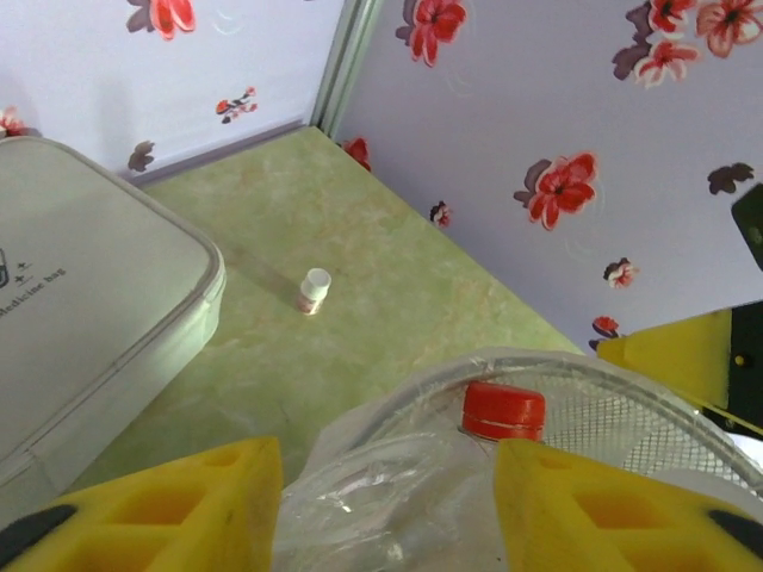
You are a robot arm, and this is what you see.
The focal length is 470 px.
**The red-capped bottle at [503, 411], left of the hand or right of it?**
right

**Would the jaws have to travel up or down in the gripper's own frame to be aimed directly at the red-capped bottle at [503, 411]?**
down

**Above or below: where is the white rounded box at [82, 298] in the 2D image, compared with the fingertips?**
above

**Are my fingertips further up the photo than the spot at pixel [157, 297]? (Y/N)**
N

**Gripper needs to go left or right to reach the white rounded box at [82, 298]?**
left

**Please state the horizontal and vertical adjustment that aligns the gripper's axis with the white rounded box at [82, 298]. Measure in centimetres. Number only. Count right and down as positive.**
(-22.4, 10.2)

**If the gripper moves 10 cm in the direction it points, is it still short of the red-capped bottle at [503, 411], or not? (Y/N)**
N

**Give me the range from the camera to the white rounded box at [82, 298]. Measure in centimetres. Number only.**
34.0

